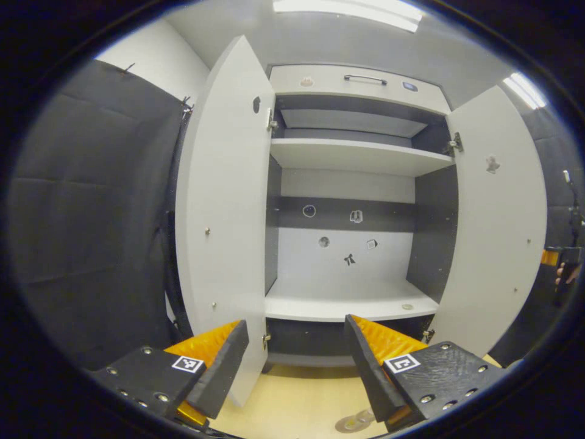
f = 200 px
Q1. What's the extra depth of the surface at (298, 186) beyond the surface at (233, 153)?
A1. About 44.7 cm

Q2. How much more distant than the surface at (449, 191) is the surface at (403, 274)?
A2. About 22.9 cm

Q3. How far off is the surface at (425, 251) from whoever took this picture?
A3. About 53.0 cm

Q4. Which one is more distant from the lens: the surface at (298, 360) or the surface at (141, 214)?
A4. The surface at (141, 214)

